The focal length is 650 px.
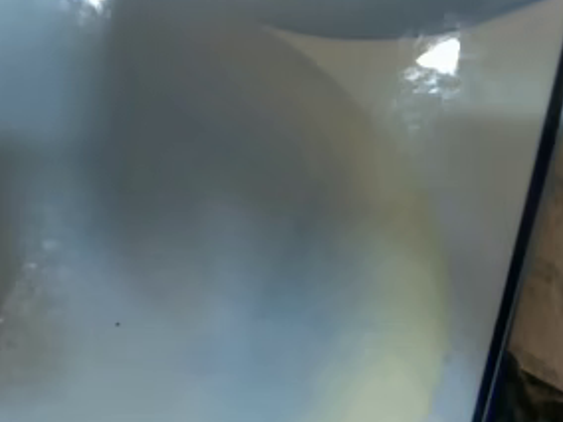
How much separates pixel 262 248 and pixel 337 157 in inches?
0.58

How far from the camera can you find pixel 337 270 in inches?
3.27

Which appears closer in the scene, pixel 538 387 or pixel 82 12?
pixel 82 12

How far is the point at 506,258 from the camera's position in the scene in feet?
0.279

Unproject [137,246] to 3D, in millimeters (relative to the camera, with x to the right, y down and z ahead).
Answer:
(-18, 4, 79)

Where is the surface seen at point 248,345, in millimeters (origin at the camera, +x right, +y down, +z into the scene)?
(-5, 18, 87)

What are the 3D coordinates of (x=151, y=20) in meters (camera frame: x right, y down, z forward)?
(-0.014, -0.020, 0.067)

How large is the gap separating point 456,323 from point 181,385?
37 mm

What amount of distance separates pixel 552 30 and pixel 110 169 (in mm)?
51

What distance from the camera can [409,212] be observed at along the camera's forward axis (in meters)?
0.081

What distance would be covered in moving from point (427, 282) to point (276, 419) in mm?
29

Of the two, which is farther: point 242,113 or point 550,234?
point 550,234

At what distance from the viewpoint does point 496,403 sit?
97mm

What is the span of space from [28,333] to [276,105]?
45 mm

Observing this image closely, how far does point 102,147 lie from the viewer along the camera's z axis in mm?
72

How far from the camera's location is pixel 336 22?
6.9 cm

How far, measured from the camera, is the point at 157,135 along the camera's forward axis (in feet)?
0.238

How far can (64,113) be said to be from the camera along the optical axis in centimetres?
7.0

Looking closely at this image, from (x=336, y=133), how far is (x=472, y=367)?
39mm

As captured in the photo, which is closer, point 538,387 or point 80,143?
point 80,143

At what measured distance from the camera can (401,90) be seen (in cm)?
7.3
